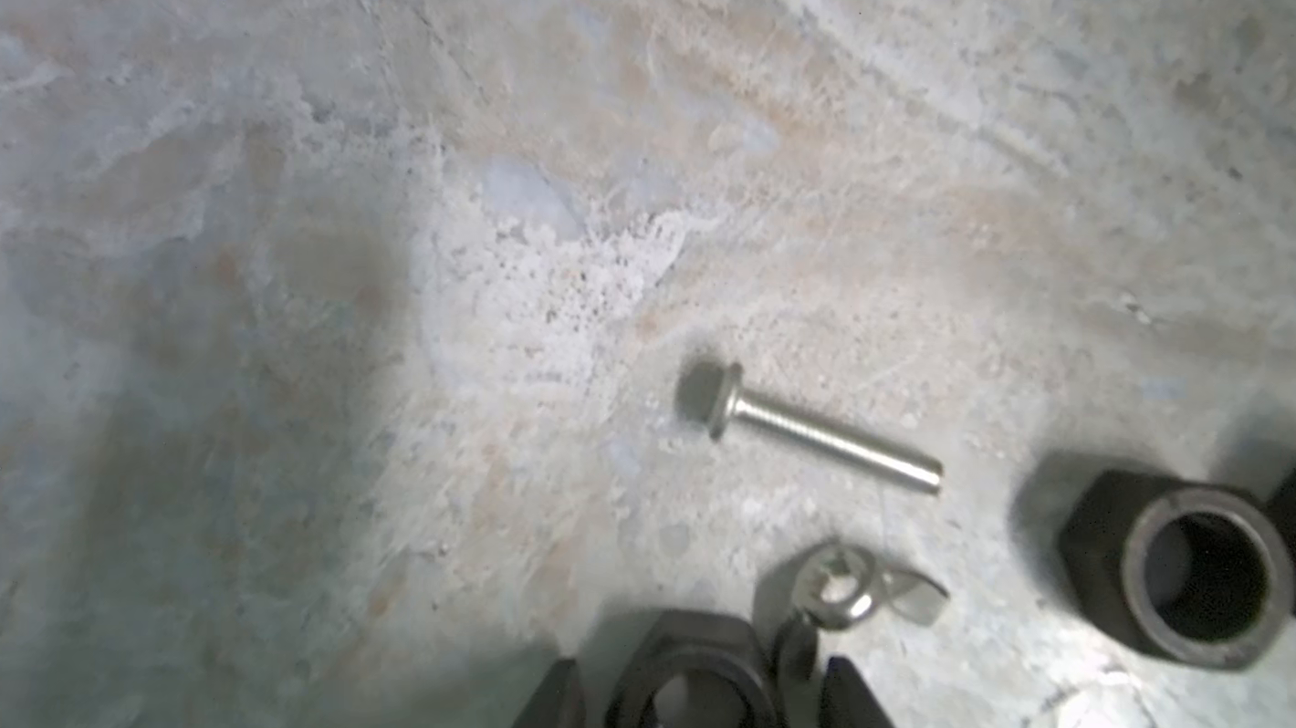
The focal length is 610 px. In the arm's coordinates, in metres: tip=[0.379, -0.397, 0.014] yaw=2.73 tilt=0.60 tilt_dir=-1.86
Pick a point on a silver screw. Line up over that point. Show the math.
Silver screw: pixel (813, 428)
Going straight down, the gripper lands at: (695, 674)
Error right in the image ~ 0.019 m
Error up in the image ~ 0.036 m
Image right, in the arm's axes = (cos(yaw), sin(yaw)) = (cos(2.73), sin(2.73)) = (-0.916, 0.400)
Image up, in the arm's axes = (-sin(yaw), cos(yaw)) = (-0.400, -0.916)
Move = error right * image right + error up * image up = 0.019 * (-0.916, 0.400) + 0.036 * (-0.400, -0.916) = (-0.032, -0.025) m
Goal = tip + move = (0.379, -0.397) + (-0.032, -0.025) = (0.347, -0.422) m
Distance to move = sqrt((-0.032)**2 + (-0.025)**2) = 0.041 m
Lined up before the move (within 0.02 m)? 0.041 >= 0.02, so no
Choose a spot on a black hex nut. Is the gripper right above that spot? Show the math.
Black hex nut: pixel (696, 722)
Going straight down, the gripper lands at: (695, 674)
Error right in the image ~ 0.001 m
Error up in the image ~ -0.006 m
Image right, in the arm's axes = (cos(yaw), sin(yaw)) = (cos(2.73), sin(2.73)) = (-0.916, 0.400)
Image up, in the arm's axes = (-sin(yaw), cos(yaw)) = (-0.400, -0.916)
Move = error right * image right + error up * image up = 0.001 * (-0.916, 0.400) + (-0.006) * (-0.400, -0.916) = (0.001, 0.006) m
Goal = tip + move = (0.379, -0.397) + (0.001, 0.006) = (0.380, -0.391) m
Distance to move = sqrt(0.001**2 + 0.006**2) = 0.006 m
Lined up (within 0.02 m)? 0.006 < 0.02, so yes
